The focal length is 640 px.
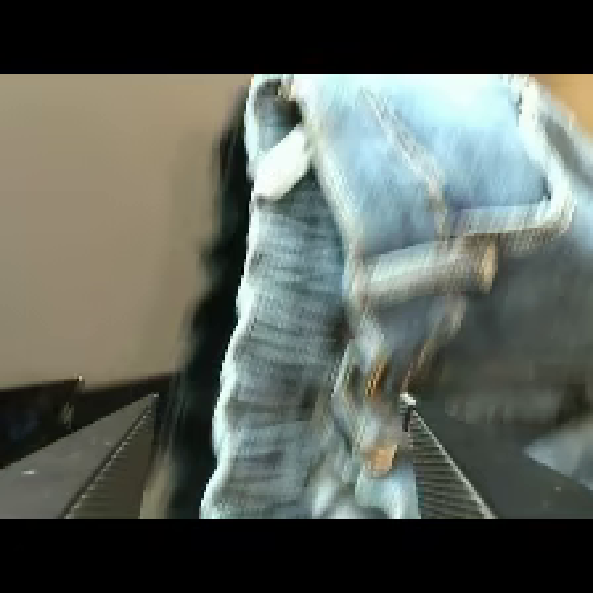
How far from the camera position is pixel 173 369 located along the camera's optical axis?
0.724 feet

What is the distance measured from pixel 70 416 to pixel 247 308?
0.066 m

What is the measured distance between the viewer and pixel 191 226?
230 mm

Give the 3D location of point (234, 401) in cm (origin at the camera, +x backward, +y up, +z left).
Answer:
(-20.4, -3.0, 1.4)

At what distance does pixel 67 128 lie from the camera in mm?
210

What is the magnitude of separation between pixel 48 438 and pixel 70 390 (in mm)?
16

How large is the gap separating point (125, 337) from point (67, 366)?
0.021m

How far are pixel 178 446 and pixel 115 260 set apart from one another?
6.7cm

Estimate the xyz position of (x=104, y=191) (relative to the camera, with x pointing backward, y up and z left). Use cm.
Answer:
(-21.5, 3.9, 5.8)

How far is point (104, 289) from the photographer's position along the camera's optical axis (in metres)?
0.212

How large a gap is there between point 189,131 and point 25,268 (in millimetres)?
78

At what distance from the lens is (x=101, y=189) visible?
0.705ft

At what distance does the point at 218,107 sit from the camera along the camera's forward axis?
0.782 feet

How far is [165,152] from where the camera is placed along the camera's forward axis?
228 millimetres

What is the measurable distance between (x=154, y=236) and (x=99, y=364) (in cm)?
4.8

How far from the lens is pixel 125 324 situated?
0.704ft

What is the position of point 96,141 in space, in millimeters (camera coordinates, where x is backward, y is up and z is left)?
(-215, 56, 61)

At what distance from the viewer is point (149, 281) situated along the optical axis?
220 millimetres
